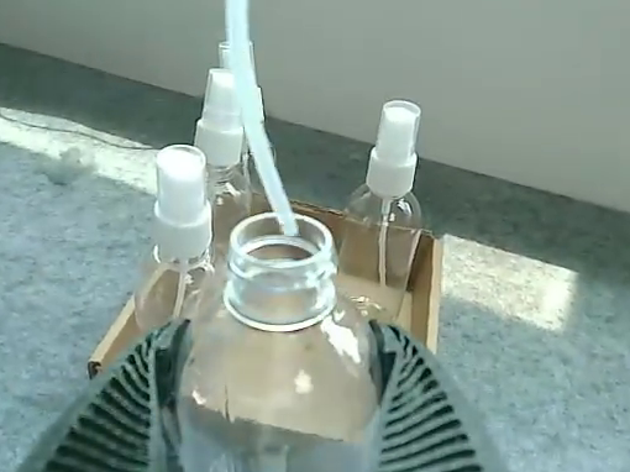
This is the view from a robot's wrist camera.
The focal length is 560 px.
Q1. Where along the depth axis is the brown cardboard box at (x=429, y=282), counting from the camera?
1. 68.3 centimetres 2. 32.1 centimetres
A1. 2

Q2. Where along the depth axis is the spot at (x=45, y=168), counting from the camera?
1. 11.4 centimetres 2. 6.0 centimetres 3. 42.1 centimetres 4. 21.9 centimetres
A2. 3

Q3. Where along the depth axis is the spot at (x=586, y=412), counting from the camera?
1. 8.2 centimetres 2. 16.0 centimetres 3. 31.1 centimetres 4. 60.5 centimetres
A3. 3

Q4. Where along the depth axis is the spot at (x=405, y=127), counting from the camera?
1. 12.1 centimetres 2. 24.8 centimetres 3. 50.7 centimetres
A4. 2

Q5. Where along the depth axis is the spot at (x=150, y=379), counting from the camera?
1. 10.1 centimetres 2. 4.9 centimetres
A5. 1

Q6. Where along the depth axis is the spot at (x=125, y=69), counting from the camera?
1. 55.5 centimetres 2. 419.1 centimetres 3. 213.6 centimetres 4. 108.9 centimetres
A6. 1

